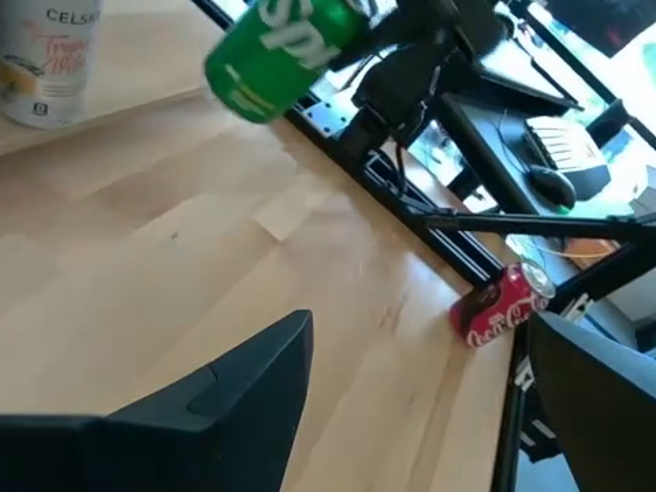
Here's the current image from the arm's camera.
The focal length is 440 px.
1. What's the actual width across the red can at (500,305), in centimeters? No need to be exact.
That'd be about 6 cm.
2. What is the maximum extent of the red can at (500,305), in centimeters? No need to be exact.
It measures roughly 13 cm.
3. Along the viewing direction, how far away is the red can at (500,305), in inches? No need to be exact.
Depth: 20 in.
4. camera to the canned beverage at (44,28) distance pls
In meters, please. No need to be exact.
It's roughly 0.27 m from the lens.
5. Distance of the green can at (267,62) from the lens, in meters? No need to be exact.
I'd estimate 0.29 m.
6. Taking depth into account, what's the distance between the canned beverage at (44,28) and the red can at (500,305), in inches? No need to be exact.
Around 18 in, point to point.
